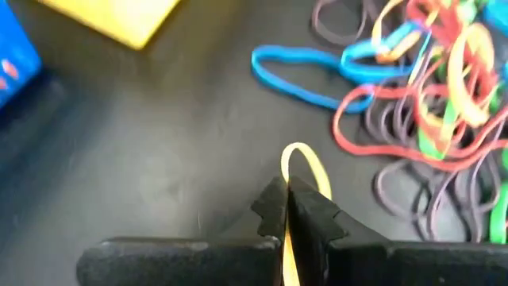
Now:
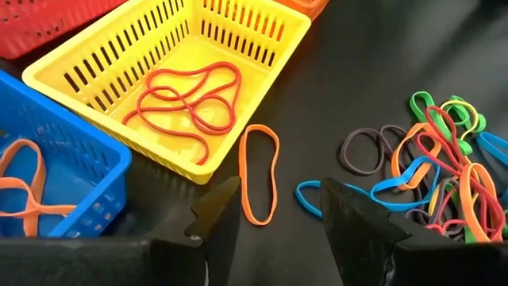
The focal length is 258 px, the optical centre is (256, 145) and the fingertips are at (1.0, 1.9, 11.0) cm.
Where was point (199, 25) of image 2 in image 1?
out of view
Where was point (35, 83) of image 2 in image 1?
out of view
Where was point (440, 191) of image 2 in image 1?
[424, 64]
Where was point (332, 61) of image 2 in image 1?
out of view
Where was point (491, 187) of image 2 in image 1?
[489, 55]
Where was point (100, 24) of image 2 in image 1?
out of view
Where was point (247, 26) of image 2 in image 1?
out of view
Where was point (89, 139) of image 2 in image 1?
out of view
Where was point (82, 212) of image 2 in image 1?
out of view
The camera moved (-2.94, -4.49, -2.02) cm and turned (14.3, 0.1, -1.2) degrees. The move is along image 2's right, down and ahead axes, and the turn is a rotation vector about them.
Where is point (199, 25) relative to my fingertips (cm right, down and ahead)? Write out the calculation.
Same point in image 1: out of view, so can't triangulate
Depth by eye ≈ 23.4 cm
Right of the camera = (x − centre x) × depth / focal length = (199 − 256) × 23.4 / 258 = -5.2 cm
Down from the camera = (y − centre y) × depth / focal length = (25 − 145) × 23.4 / 258 = -10.9 cm
From the fingertips = (right, down, depth) − fingertips = (-5.2, -10.9, 23.4) − (1.0, 1.9, 11.0) = (-6.2, -12.8, 12.4) cm
Between the fingers? no
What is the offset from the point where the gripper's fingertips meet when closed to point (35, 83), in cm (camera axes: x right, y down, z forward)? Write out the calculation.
Same point in image 1: out of view, so can't triangulate
Depth by eye ≈ 13.0 cm
Right of the camera ≈ -11.3 cm
Down from the camera ≈ -3.2 cm
From the fingertips = (right, down, depth) − fingertips = (-11.3, -3.2, 13.0) − (1.0, 1.9, 11.0) = (-12.3, -5.1, 2.0) cm
Between the fingers? no
